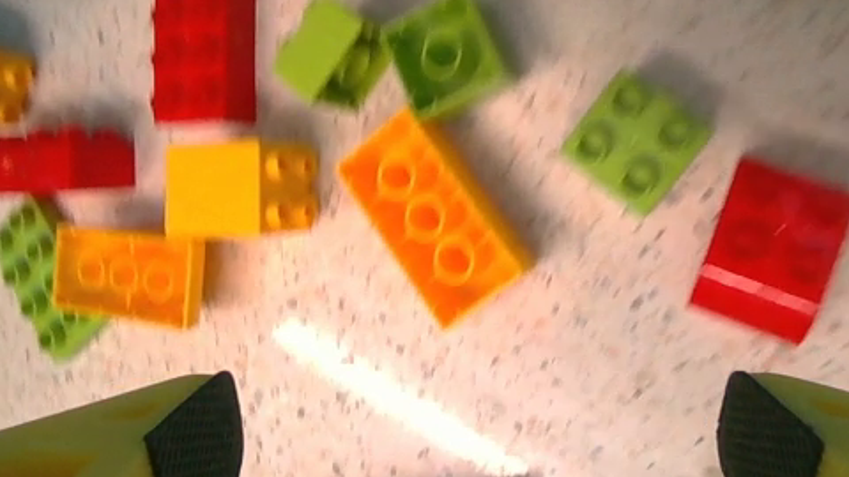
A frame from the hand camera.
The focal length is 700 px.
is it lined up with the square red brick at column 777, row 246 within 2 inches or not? no
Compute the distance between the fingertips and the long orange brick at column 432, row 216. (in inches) 4.9 inches
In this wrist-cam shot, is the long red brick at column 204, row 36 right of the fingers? no
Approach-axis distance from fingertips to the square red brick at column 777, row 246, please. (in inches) 3.4 inches
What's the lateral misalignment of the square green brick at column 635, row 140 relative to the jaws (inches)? 1.8 inches to the right
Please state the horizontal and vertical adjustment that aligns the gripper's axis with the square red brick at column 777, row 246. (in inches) 3.2 inches to the right, 1.3 inches down
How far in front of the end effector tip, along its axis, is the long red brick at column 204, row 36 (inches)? 6.8 inches
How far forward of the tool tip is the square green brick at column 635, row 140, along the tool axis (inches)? 4.3 inches
